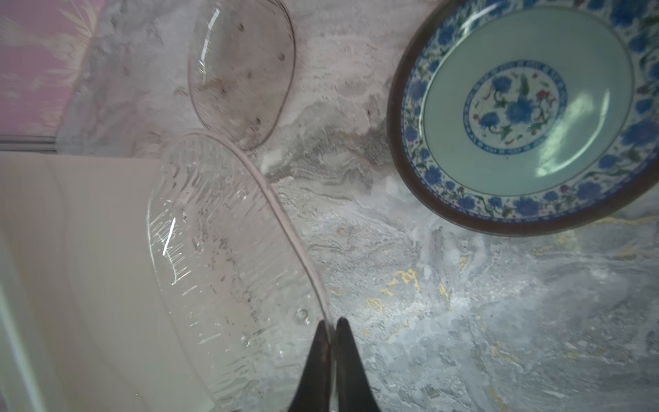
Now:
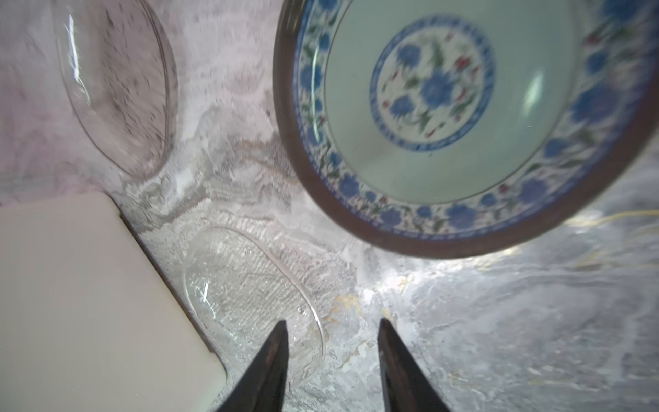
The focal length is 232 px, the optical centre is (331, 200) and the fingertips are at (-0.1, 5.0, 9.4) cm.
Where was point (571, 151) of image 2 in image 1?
[621, 164]
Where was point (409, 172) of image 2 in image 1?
[487, 169]
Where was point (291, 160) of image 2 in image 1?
[391, 148]
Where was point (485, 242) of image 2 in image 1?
[547, 226]
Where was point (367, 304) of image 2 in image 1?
[426, 279]
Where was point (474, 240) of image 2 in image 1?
[537, 224]
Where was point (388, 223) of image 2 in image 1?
[463, 207]
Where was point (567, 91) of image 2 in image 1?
[621, 122]
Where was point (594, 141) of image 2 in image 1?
[640, 158]
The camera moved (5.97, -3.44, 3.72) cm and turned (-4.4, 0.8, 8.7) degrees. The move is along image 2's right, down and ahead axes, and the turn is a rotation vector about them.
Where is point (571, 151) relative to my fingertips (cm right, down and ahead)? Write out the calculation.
Same point in image 1: (621, 164)
Lens distortion: small
Without the rotation = (621, 164) rotated by (4.4, -0.8, -8.7) degrees = (609, 103)
Parallax in y = 103 − 151 = -48 px
Pixels from centre = 103 − 200 = -97 px
Depth = (focal length × move down − pixels from centre × move ahead) ÷ parallax = (232 × (-3.44) − (-97) × 3.72) ÷ (-48) = (-798.08 − (-360.84)) ÷ (-48) = -437.24 ÷ (-48) = 9.1 cm
Right of the camera = (x − centre x) × depth ÷ focal length = (571 − 331) × 9.1 ÷ 232 = 9.4 cm
Down from the camera = (y − centre y) × depth ÷ focal length = (151 − 200) × 9.1 ÷ 232 = -1.9 cm
From the fingertips = (right, down, depth) − fingertips = (9.4, -1.9, 9.1) − (-0.1, 5.0, 9.4) = (9.5, -6.9, -0.3) cm
Between the fingers? no
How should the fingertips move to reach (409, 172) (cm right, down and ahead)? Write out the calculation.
Same point in image 1: (487, 169)
Lens distortion: small
Without the rotation = (487, 169) rotated by (4.4, -0.8, -8.7) degrees = (477, 128)
Parallax in x = 477 − 409 = 68 px
Pixels from centre = 477 − 331 = 146 px
Depth = (focal length × move right − pixels from centre × move ahead) ÷ parallax = (232 × 5.97 − 146 × 3.72) ÷ 68 = (1385.04 − 543.12) ÷ 68 = 841.92 ÷ 68 = 12.4 cm
Right of the camera = (x − centre x) × depth ÷ focal length = (409 − 331) × 12.4 ÷ 232 = 4.2 cm
Down from the camera = (y − centre y) × depth ÷ focal length = (172 − 200) × 12.4 ÷ 232 = -1.5 cm
From the fingertips = (right, down, depth) − fingertips = (4.2, -1.5, 12.4) − (-0.1, 5.0, 9.4) = (4.3, -6.5, 3.0) cm
Between the fingers? no
